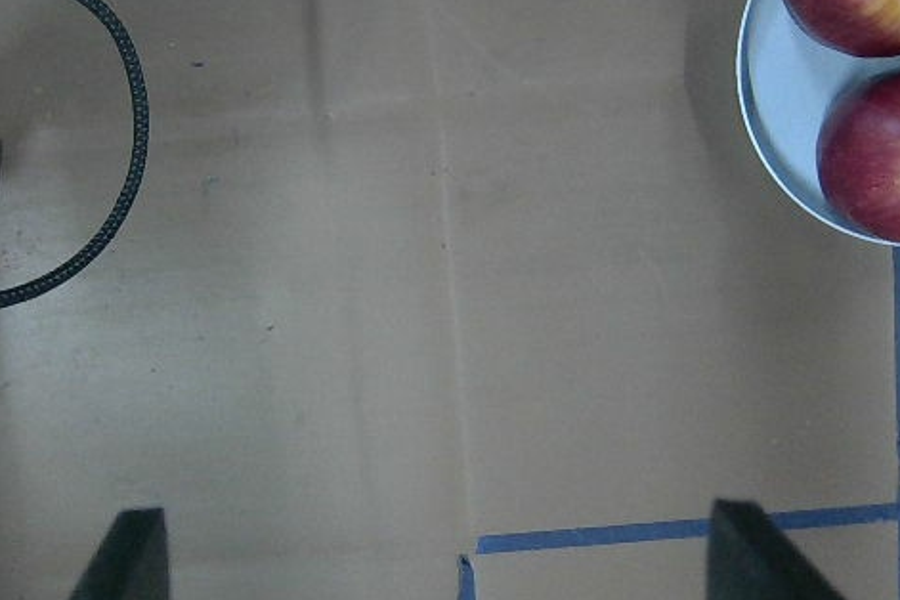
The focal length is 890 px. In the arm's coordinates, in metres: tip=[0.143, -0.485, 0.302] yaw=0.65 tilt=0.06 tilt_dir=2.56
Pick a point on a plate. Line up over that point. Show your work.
Plate: pixel (790, 77)
Going straight down, the gripper lands at: (407, 293)
Error right in the image ≈ 0.191 m
Error up in the image ≈ 0.106 m
Image right, in the arm's axes = (cos(yaw), sin(yaw)) = (cos(0.65), sin(0.65)) = (0.796, 0.605)
Image up, in the arm's axes = (-sin(yaw), cos(yaw)) = (-0.605, 0.796)
Move = error right · image right + error up · image up = 0.191 · (0.796, 0.605) + 0.106 · (-0.605, 0.796) = (0.088, 0.200) m
New position = tip + move = (0.143, -0.485) + (0.088, 0.200) = (0.231, -0.285) m
Length of the move = √(0.088² + 0.200²) = 0.219 m
Lined up before moving (within 0.02 m)? 0.219 ≥ 0.02, so no
